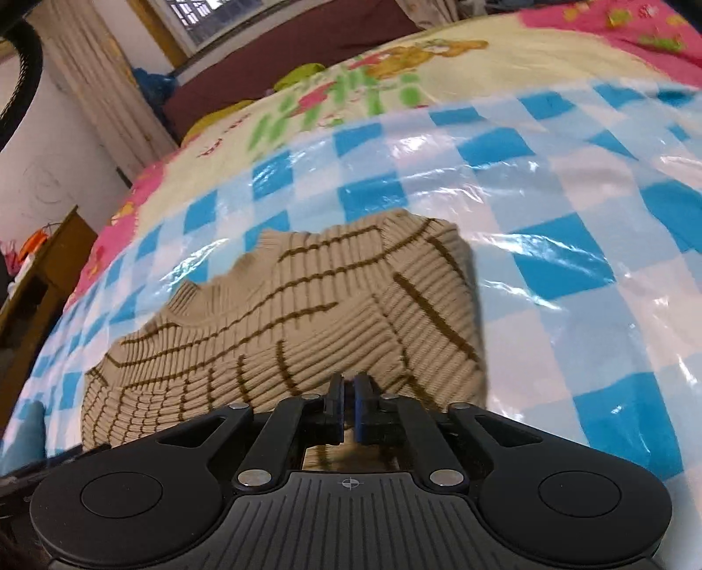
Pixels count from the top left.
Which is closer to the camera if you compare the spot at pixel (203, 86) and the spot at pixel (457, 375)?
the spot at pixel (457, 375)
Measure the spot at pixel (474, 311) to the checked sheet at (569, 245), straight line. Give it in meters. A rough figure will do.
0.07 meters
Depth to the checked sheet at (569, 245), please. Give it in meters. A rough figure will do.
0.16 meters
